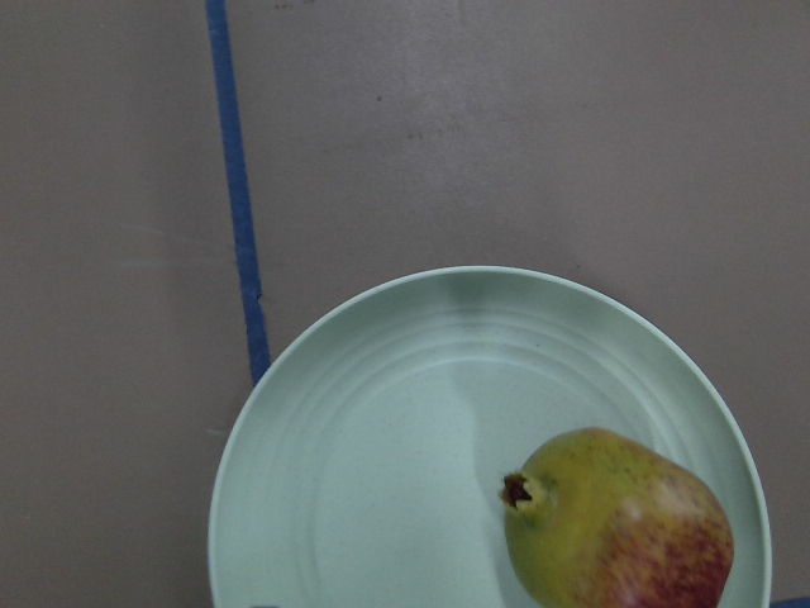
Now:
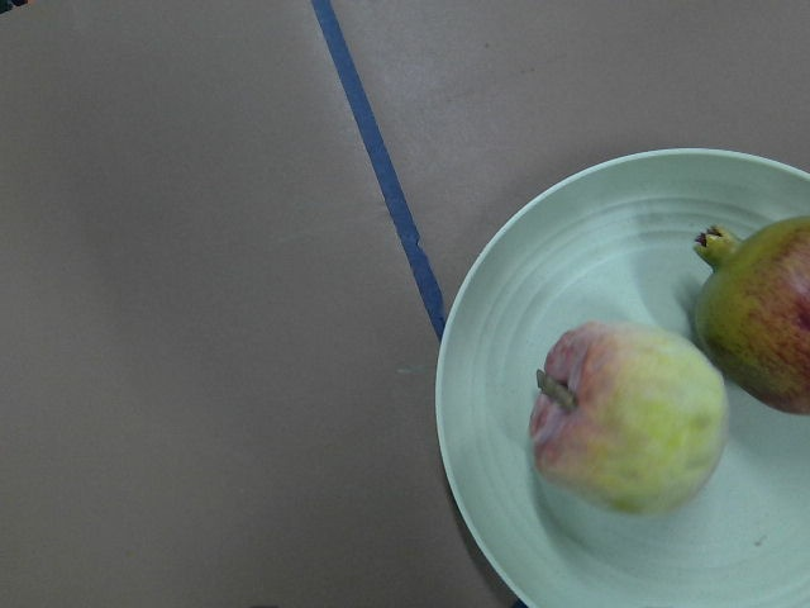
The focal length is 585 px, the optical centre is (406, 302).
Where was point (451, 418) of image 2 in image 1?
[236, 502]
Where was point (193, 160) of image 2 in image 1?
[44, 159]
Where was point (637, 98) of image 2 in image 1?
[521, 189]
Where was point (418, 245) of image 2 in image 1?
[257, 301]
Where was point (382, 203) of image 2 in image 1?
[232, 248]
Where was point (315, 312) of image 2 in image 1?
[138, 351]
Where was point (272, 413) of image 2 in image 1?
[72, 449]
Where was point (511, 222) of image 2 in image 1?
[341, 308]
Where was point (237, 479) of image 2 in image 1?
[23, 510]
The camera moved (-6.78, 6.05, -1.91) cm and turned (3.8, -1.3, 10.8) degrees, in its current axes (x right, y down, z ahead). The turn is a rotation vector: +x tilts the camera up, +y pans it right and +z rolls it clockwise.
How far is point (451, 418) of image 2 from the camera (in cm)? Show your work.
In image 1: (236, 502)
Lens distortion: small
Corrected for the turn = (236, 502) rotated by (-3.8, 1.3, -10.8) degrees = (291, 573)
Parallax in x = 291 - 451 = -160 px
Pixels from centre = 291 - 406 = -115 px
Depth = (focal length · move right - pixels from centre · move ahead) / parallax = (585 · (-6.78) - (-115) · (-1.91)) / (-160) = (-3966.3 - 219.65) / (-160) = -4185.95 / (-160) = 26.2 cm
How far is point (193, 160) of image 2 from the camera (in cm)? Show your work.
In image 1: (44, 159)
Lens distortion: small
Corrected for the turn = (44, 159) rotated by (-3.8, 1.3, -10.8) degrees = (49, 268)
Parallax in x = 49 - 193 = -144 px
Pixels from centre = 49 - 406 = -357 px
Depth = (focal length · move right - pixels from centre · move ahead) / parallax = (585 · (-6.78) - (-357) · (-1.91)) / (-144) = (-3966.3 - 681.87) / (-144) = -4648.17 / (-144) = 32.3 cm
